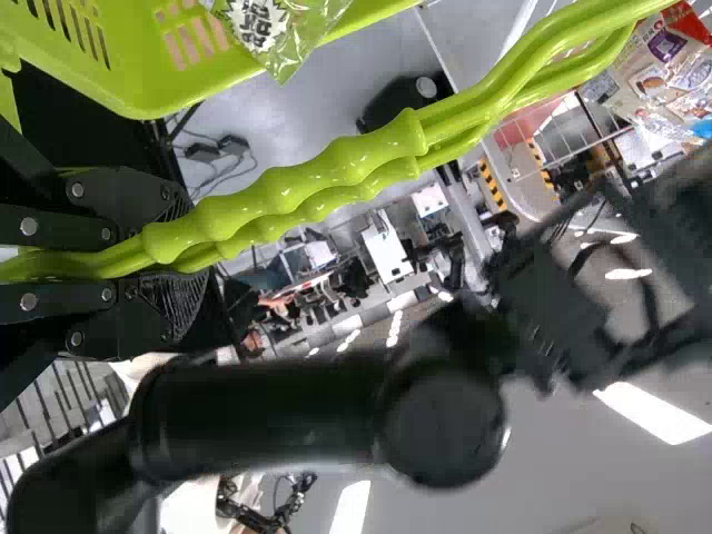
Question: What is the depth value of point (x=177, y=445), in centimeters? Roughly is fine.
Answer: Approximately 29 centimeters.

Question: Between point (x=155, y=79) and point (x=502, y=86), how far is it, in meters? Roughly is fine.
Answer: Approximately 0.34 meters.

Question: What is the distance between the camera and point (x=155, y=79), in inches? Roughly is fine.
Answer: Approximately 14 inches.

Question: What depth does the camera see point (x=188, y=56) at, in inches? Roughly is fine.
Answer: Approximately 15 inches.

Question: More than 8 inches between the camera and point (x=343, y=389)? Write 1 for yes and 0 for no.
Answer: 1

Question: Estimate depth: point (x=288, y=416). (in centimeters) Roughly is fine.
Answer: Approximately 27 centimeters.

